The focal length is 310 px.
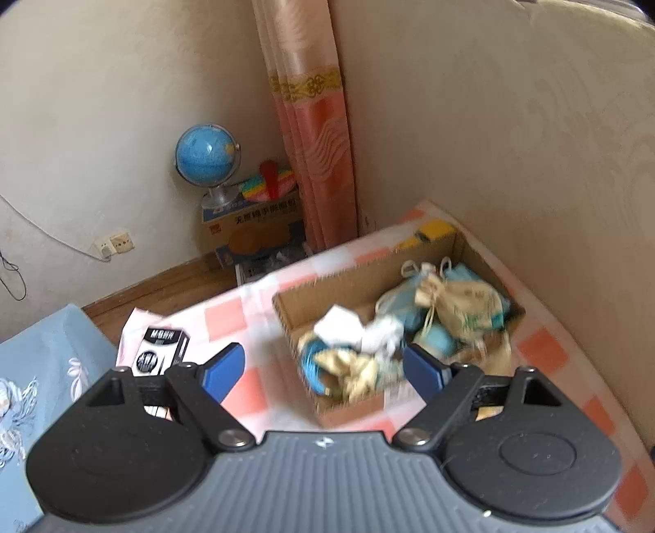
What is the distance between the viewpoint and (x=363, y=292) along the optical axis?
0.348 metres

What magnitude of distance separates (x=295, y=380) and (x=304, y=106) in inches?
23.25

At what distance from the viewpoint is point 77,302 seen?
111.3 cm

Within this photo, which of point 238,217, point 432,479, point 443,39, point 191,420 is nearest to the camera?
point 432,479

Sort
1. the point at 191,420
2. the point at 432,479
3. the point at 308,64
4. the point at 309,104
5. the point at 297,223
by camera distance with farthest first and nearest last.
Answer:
the point at 297,223 → the point at 309,104 → the point at 308,64 → the point at 191,420 → the point at 432,479

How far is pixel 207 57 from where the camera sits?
0.768 m

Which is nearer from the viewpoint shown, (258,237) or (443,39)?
(443,39)

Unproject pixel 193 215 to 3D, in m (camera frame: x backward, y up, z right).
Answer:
(-1.116, 0.239, -0.518)

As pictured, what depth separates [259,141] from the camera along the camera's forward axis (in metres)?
1.036

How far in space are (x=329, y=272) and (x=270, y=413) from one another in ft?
0.684

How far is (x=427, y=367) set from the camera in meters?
0.111

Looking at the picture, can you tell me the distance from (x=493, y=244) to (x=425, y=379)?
1.200ft

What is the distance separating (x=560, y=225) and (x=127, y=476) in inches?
15.55

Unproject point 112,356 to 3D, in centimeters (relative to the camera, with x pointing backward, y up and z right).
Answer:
(-70.4, -23.2, -61.0)

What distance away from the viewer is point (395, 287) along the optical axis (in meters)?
0.360

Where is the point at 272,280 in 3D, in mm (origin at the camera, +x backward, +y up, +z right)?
(-425, -7, -73)

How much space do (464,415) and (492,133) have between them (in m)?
0.373

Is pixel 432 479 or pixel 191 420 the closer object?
pixel 432 479

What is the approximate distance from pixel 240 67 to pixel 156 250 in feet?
2.603

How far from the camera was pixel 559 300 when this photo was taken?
0.298 m

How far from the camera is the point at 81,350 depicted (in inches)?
22.59

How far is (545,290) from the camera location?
0.320 m

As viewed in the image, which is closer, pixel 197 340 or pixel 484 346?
pixel 484 346
